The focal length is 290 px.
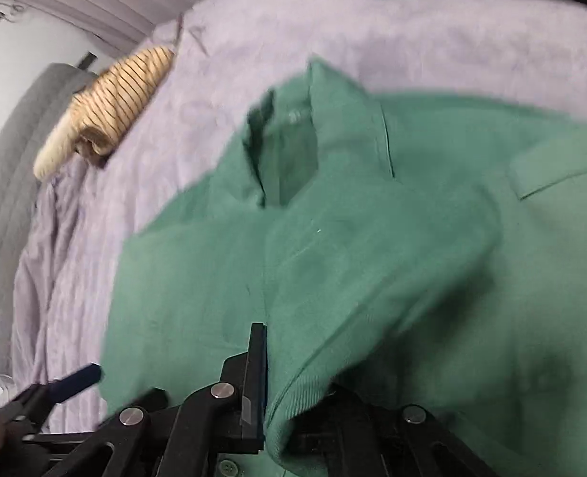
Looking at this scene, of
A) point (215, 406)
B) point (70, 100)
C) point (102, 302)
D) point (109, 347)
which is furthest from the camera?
point (70, 100)

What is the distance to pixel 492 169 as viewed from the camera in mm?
126

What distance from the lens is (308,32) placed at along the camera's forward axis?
11.38 inches

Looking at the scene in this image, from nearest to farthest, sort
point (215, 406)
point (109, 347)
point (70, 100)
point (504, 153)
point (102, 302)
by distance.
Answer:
point (215, 406), point (504, 153), point (109, 347), point (102, 302), point (70, 100)

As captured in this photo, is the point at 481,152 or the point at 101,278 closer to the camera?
the point at 481,152

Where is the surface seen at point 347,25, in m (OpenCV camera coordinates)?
(0.062, -0.226, 0.248)

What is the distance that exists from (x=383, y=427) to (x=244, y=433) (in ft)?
0.124

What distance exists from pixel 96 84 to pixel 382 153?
0.899 metres

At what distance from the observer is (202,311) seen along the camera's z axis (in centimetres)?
21.4

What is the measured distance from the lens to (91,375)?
0.643 ft

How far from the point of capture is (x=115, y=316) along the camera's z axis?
0.980 feet

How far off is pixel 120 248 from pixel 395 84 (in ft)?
1.326

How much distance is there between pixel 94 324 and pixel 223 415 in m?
0.442

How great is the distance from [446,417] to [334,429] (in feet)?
0.218

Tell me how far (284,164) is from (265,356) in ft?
0.506

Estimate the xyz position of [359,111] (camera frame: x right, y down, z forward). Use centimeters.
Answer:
(4.5, -8.4, 17.8)

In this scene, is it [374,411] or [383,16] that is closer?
[374,411]

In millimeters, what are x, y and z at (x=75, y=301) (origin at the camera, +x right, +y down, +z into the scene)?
(-446, 125, 474)

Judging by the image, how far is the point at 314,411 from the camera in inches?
2.90

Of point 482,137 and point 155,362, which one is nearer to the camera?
point 482,137

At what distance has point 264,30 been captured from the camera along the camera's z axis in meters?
0.381

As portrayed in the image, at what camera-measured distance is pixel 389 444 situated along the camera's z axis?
0.060 meters

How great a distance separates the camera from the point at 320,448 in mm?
66
